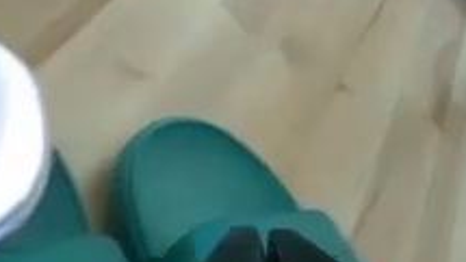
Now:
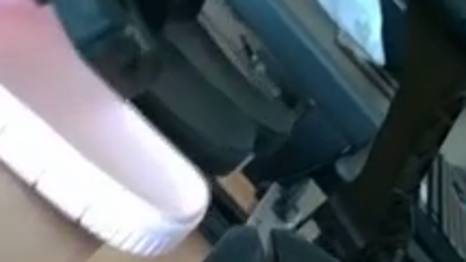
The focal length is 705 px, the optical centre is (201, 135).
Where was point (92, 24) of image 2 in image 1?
out of view
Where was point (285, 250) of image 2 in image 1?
on the gripper
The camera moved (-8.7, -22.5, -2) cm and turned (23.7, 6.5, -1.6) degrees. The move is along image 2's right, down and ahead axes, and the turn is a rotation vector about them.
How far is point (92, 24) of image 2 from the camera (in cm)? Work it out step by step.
Same point in image 1: out of view, so can't triangulate
Depth ≈ 23.7 cm
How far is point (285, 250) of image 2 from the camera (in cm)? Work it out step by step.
Same point in image 1: it moves with the camera, so can't triangulate
Depth ≈ 9.6 cm
